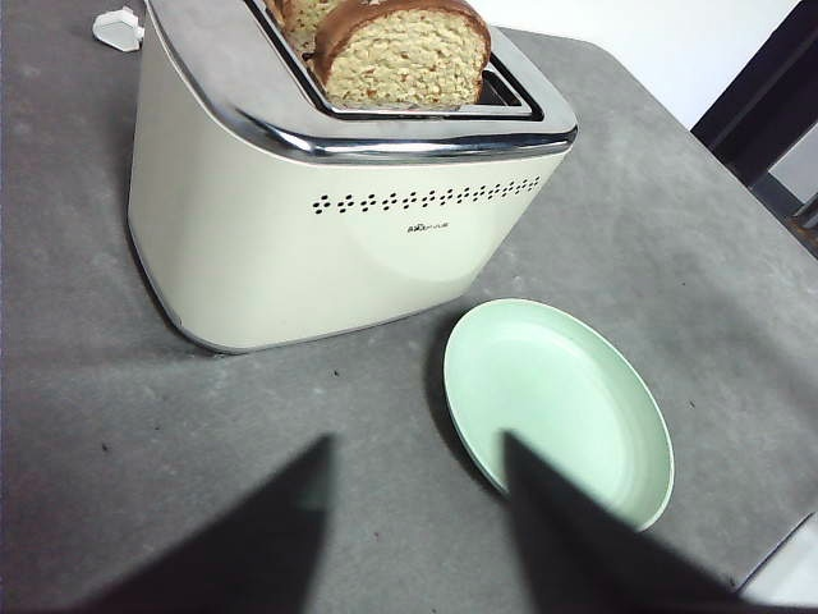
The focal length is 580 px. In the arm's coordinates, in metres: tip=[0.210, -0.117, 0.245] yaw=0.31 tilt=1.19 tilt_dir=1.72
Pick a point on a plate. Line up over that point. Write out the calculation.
Plate: pixel (557, 395)
Spot straight below the gripper: below the picture
Offset right in the picture ~ 0.209 m
Offset up in the picture ~ 0.228 m
Picture right, in the arm's axes = (cos(yaw), sin(yaw)) = (cos(0.31), sin(0.31)) = (0.952, 0.305)
Picture up, in the arm's axes = (-sin(yaw), cos(yaw)) = (-0.305, 0.952)
Move = offset right * picture right + offset up * picture up = 0.209 * (0.952, 0.305) + 0.228 * (-0.305, 0.952) = (0.129, 0.281) m
Target = tip + move = (0.210, -0.117) + (0.129, 0.281) = (0.339, 0.164) m
Length of the move = sqrt(0.129**2 + 0.281**2) = 0.309 m
Lined up before the move (within 0.02 m)? 0.309 >= 0.02, so no
